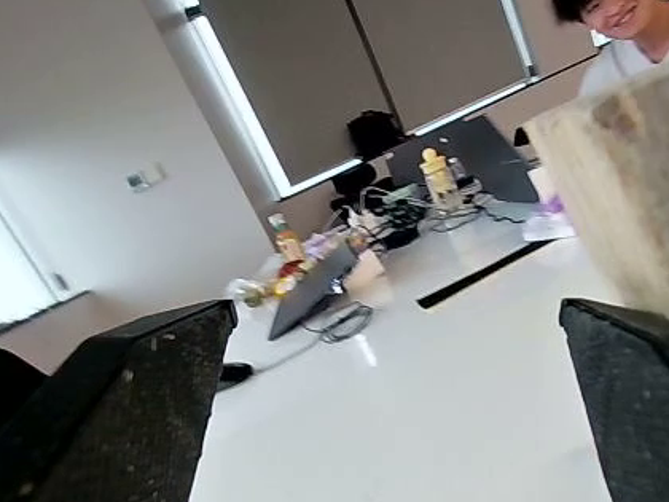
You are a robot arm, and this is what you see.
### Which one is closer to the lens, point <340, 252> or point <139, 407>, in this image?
Point <139, 407> is closer to the camera.

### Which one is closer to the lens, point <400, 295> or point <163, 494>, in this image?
Point <163, 494> is closer to the camera.

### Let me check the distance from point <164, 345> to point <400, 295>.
73.4 cm

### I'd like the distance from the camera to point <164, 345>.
Maybe 7.7 cm.

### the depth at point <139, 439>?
6.8 cm.

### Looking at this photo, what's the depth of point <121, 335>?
I'd estimate 7.4 cm.

